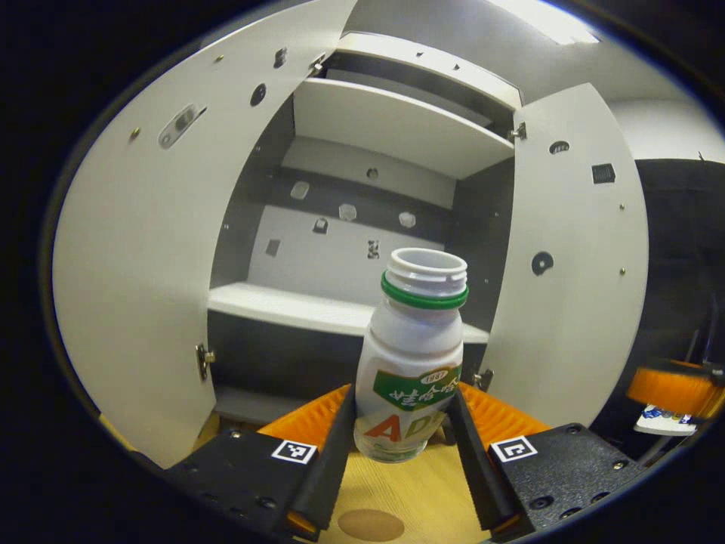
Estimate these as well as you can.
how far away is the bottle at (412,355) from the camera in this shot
8.7 cm.
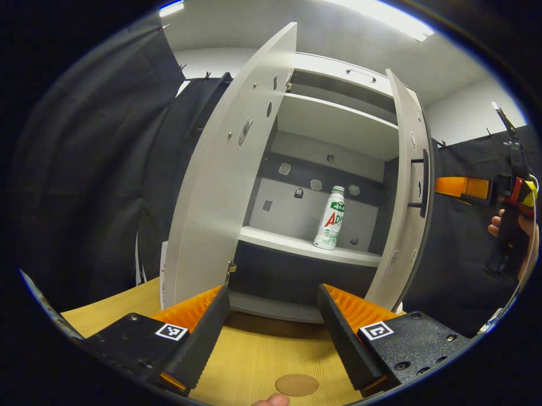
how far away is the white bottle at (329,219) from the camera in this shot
47.8 cm.
